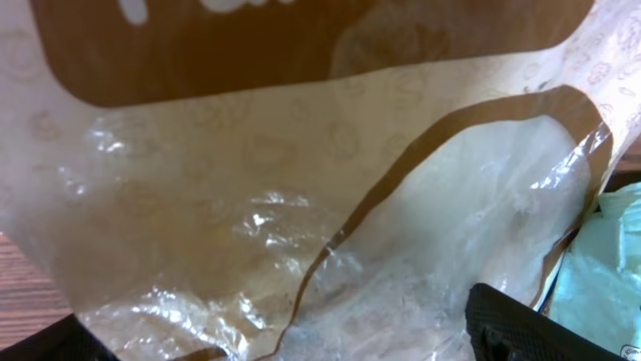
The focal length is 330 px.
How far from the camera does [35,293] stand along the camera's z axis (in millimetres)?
111

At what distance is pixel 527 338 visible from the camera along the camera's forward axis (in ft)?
0.225

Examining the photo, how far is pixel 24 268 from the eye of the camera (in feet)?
0.341

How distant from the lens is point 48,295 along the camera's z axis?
112 millimetres

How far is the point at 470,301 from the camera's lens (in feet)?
0.307

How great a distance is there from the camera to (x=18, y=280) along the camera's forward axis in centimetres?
10.7

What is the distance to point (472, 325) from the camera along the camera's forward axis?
92 mm

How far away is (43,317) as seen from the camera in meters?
0.119
